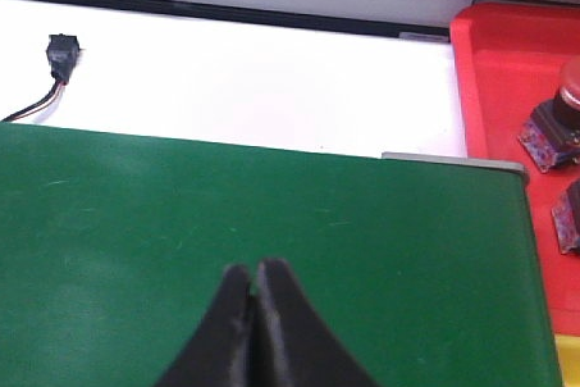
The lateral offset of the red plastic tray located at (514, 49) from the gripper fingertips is 19 cm to the right.
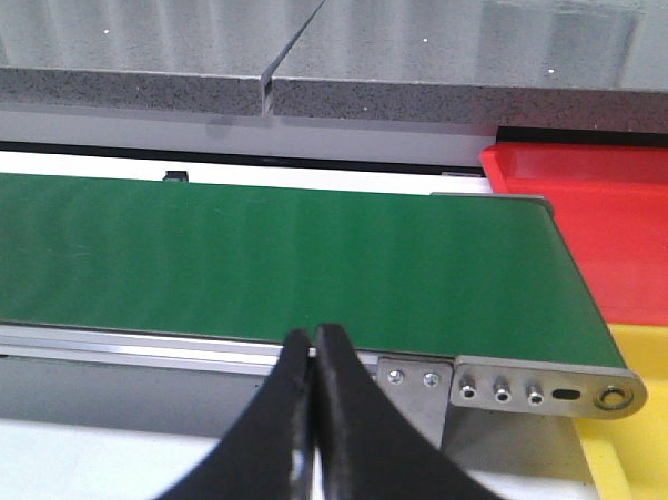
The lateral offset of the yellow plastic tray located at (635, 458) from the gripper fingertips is 16 cm to the right.
